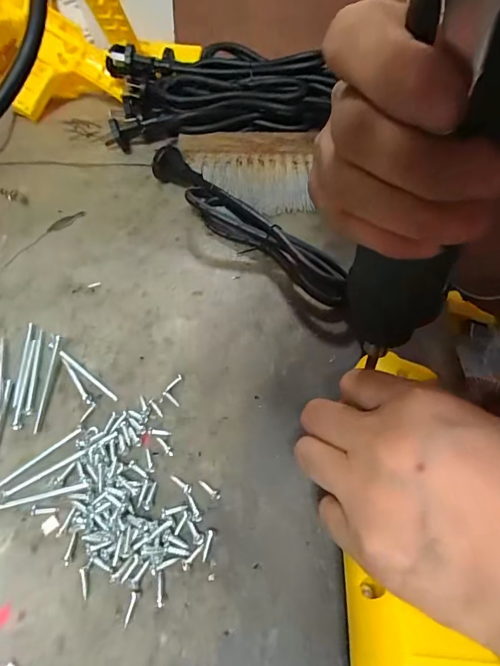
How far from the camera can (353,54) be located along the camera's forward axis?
111 mm

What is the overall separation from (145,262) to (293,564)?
23.6 cm

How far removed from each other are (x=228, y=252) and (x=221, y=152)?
127 millimetres

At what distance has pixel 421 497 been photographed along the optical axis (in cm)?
14.1

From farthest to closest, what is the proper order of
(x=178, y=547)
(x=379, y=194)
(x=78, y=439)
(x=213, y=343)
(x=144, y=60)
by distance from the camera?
(x=144, y=60), (x=213, y=343), (x=78, y=439), (x=178, y=547), (x=379, y=194)

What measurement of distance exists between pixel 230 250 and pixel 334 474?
21.5 centimetres

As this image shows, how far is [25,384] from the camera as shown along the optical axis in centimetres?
25.2

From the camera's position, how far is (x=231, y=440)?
0.780 ft

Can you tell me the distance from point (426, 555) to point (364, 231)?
0.111m

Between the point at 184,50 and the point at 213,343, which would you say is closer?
the point at 213,343

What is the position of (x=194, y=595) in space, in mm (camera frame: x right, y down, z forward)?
(-26, 121, 192)

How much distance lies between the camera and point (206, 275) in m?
0.314

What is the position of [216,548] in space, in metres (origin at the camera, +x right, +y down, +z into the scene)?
(-0.017, 0.105, 0.203)

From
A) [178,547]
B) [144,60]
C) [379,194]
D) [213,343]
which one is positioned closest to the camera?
[379,194]

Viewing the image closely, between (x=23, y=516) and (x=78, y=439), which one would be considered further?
(x=78, y=439)

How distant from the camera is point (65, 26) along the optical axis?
43.8 cm

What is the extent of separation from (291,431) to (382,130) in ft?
0.566

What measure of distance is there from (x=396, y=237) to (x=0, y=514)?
0.752 feet

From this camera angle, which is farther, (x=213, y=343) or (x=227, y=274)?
(x=227, y=274)

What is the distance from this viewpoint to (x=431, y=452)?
0.477ft

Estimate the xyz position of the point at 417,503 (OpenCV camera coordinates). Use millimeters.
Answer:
(58, 58, 141)

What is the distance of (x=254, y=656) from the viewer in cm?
17.9

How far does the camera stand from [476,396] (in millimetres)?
394
